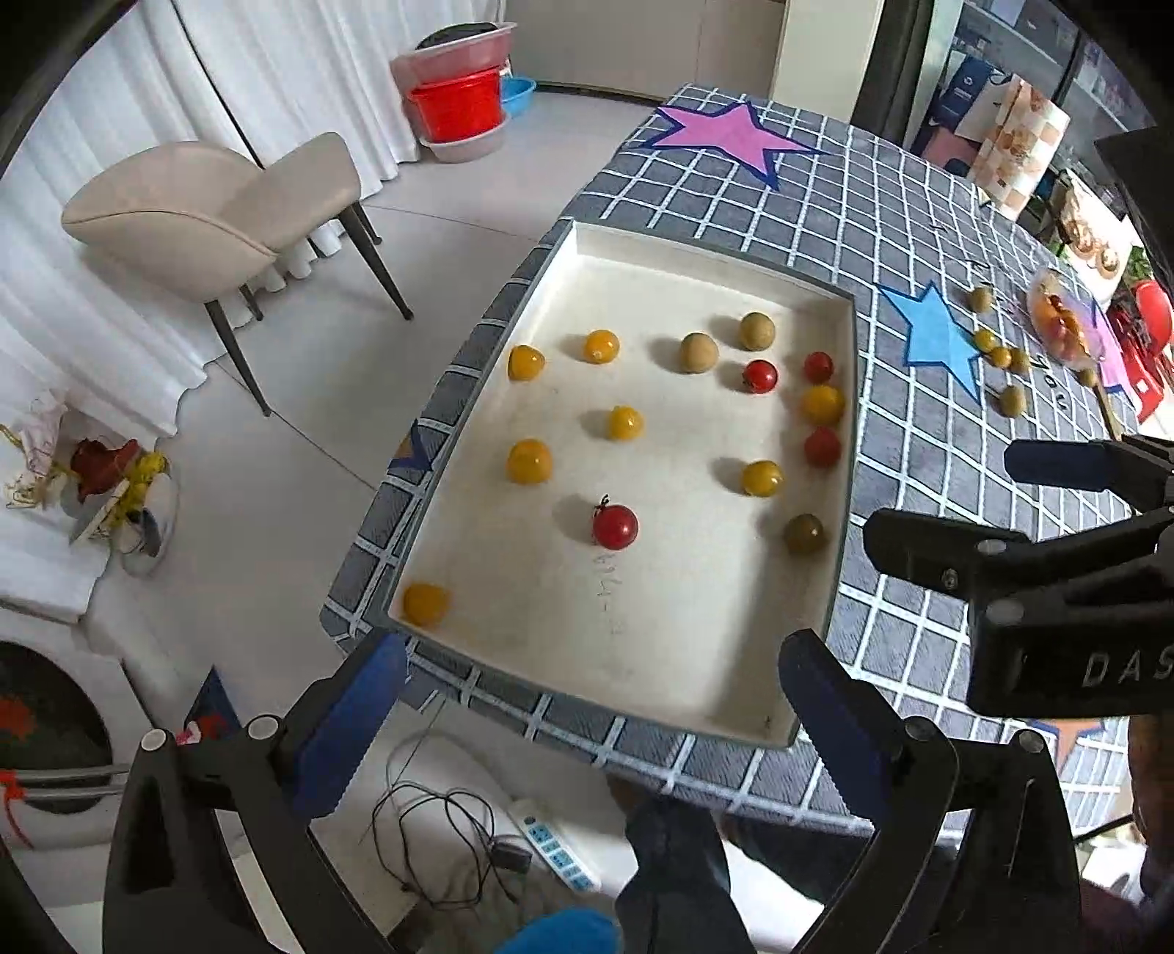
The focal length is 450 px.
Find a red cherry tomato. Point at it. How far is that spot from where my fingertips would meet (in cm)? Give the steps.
Where the fingertips would meet: pixel (590, 619), depth ≈ 13.1 cm
Red cherry tomato: pixel (615, 525), depth ≈ 22.3 cm
Forward = object depth − fingertip depth = 22.3 − 13.1 = 9.2 cm
Right of the fingertips ≈ 1.2 cm
Down from the fingertips ≈ -2.3 cm
Straight-line distance = √(forward² + right² + down²) = √(9.2² + 1.2² + (-2.3)²) = 9.6 cm
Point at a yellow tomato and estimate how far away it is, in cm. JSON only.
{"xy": [424, 602], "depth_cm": 21.8}
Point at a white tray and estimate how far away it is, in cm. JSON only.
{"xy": [844, 412], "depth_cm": 23.9}
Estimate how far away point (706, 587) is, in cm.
23.1
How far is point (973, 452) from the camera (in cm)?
25.0
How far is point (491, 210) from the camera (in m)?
1.119
